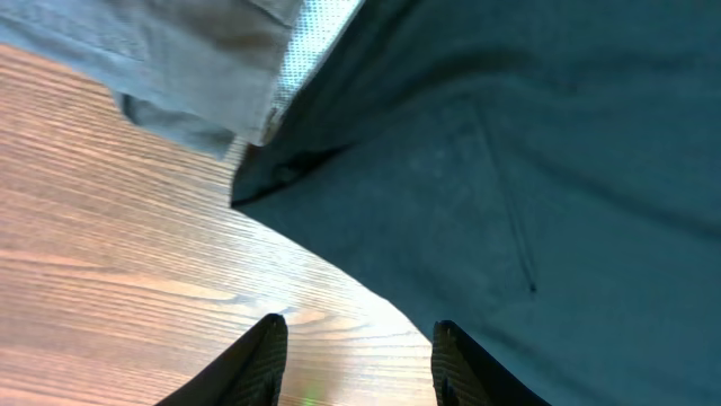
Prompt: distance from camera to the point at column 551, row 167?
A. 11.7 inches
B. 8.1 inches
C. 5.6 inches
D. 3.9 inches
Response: B

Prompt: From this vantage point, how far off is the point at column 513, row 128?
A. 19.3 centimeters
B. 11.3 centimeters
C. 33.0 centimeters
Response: A

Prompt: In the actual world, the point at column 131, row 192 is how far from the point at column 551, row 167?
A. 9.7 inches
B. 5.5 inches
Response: A

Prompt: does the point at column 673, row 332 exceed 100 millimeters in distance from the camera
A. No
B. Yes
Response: B

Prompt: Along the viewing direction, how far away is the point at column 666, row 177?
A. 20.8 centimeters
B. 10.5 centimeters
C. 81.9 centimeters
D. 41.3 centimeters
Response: A

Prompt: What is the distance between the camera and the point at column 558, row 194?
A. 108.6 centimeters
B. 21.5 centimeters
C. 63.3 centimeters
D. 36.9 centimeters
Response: B

